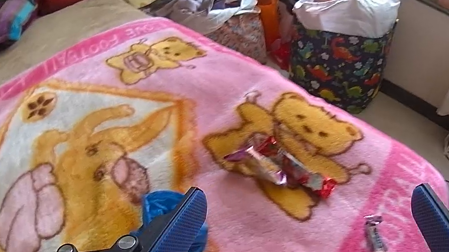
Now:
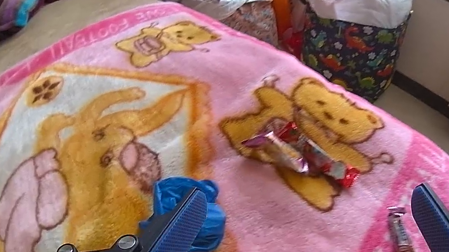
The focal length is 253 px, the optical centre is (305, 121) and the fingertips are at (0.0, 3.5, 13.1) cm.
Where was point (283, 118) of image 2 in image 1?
[263, 132]
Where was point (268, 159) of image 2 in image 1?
[249, 172]
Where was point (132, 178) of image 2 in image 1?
[124, 192]
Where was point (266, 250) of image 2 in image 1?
out of view
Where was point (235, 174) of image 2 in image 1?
[218, 186]
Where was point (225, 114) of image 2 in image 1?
[209, 130]
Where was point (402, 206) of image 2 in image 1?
[379, 215]
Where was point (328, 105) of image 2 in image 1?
[307, 119]
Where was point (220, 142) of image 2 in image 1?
[203, 157]
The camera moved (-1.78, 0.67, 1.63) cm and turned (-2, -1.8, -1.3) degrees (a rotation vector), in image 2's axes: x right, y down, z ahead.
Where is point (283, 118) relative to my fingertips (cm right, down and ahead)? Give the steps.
Match in image 1: (263, 132)
Lens distortion: small
With the camera's turn undone = (263, 132) rotated by (2, 1.8, 1.3) degrees = (271, 122)
Disparity in x = 271 − 283 = -12 px
Pixels from centre = 271 − 305 = -34 px
Depth = (focal length × move right − pixels from centre × move ahead) / disparity = (253 × (-1.78) − (-34) × 1.63) / (-12) = (-450.34 − (-55.42)) / (-12) = -394.92 / (-12) = 32.9 cm
Right of the camera = (x − centre x) × depth / focal length = (283 − 305) × 32.9 / 253 = -2.9 cm
Down from the camera = (y − centre y) × depth / focal length = (118 − 121) × 32.9 / 253 = -0.4 cm
From the fingertips = (right, down, depth) − fingertips = (-2.9, -0.4, 32.9) − (0.0, 3.5, 13.1) = (-2.9, -3.9, 19.8) cm
If I closed now, would that point be between the fingertips? no
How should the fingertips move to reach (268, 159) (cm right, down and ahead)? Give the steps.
Match in image 1: (249, 172)
Lens distortion: too large to triangulate
Depth by eye ≈ 28.7 cm
Right of the camera = (x − centre x) × depth / focal length = (268 − 305) × 28.7 / 253 = -4.2 cm
Down from the camera = (y − centre y) × depth / focal length = (159 − 121) × 28.7 / 253 = 4.3 cm
From the fingertips = (right, down, depth) − fingertips = (-4.2, 4.3, 28.7) − (0.0, 3.5, 13.1) = (-4.2, 0.8, 15.6) cm
If I closed now, would that point be between the fingertips? no
